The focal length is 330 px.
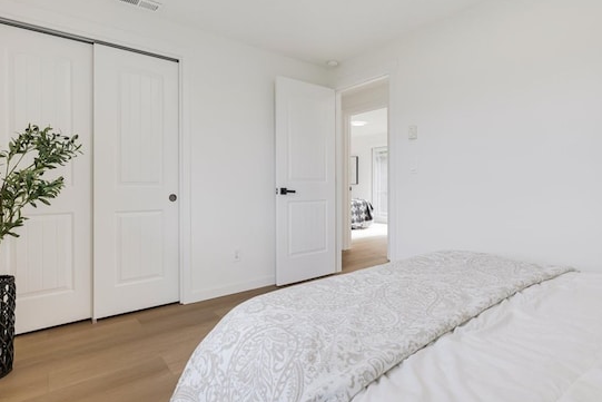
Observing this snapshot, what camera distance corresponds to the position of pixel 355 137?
8.74 metres

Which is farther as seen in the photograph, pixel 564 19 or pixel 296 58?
pixel 296 58

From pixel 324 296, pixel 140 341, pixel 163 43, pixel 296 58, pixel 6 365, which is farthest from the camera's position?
pixel 296 58

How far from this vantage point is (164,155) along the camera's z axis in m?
2.68

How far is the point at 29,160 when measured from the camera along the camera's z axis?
7.11ft

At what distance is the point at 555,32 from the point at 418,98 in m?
0.98

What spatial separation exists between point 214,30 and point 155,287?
2209mm

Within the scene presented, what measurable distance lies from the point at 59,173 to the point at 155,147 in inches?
25.9

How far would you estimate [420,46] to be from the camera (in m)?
2.74

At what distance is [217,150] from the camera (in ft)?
9.53

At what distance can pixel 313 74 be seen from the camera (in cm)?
357

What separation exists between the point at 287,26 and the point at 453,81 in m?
1.42

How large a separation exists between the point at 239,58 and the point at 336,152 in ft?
4.62

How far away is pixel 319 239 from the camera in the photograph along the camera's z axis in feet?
11.6

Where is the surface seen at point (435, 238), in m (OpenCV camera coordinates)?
(1.09, 0.30, 2.69)

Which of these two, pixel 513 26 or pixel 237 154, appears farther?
pixel 237 154

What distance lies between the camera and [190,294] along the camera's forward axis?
2812 millimetres

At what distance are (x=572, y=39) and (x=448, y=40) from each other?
2.69ft

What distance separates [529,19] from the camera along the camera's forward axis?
2114 mm

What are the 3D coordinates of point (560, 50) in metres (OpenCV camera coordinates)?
(1.60, -0.93, 1.99)

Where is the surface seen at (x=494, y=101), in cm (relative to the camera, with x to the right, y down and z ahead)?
(137, -70, 230)

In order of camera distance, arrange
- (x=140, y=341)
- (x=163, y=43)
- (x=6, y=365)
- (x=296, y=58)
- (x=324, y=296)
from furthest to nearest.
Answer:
(x=296, y=58) > (x=163, y=43) > (x=140, y=341) > (x=6, y=365) > (x=324, y=296)

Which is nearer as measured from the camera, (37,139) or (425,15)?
(37,139)
